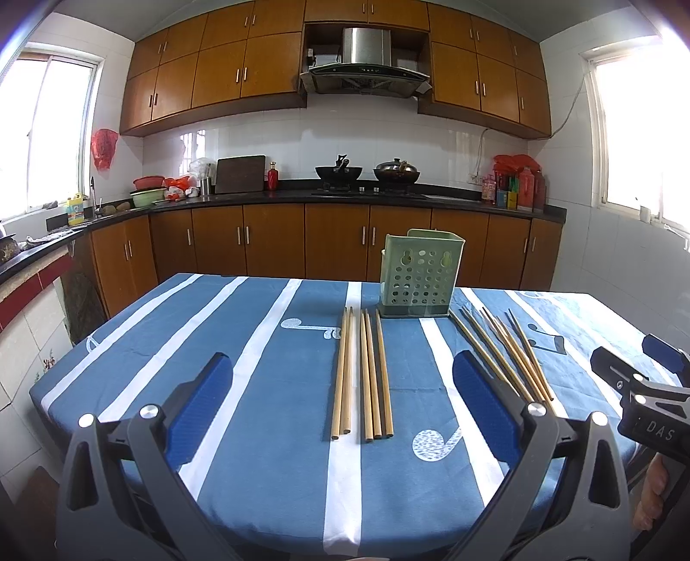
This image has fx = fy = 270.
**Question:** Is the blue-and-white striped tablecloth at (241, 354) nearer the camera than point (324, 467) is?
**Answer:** No

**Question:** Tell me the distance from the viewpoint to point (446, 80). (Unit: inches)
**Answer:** Roughly 51.7 inches

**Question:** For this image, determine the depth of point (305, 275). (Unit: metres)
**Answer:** Roughly 1.592 metres

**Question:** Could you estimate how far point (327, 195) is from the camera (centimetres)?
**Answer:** Roughly 148.1 centimetres

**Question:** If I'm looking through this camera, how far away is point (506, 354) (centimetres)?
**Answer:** Roughly 33.0 centimetres

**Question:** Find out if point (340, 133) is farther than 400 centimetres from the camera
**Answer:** No

